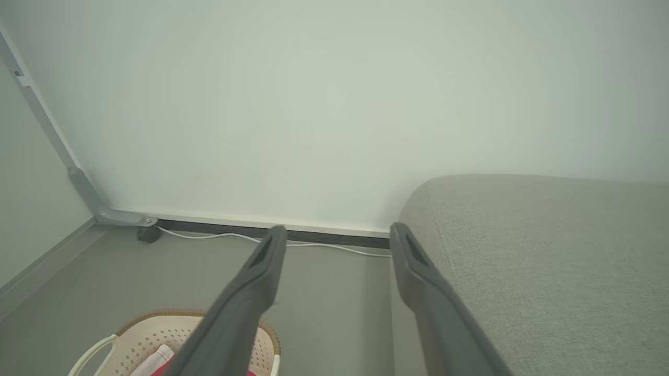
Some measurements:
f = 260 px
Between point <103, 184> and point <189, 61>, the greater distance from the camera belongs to point <103, 184>.
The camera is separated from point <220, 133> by 25.9 in.
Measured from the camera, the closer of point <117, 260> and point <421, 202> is point <421, 202>.
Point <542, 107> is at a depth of 20.6 in.
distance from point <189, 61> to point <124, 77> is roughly 7.3 in
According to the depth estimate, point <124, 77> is 23.5 in from the camera.
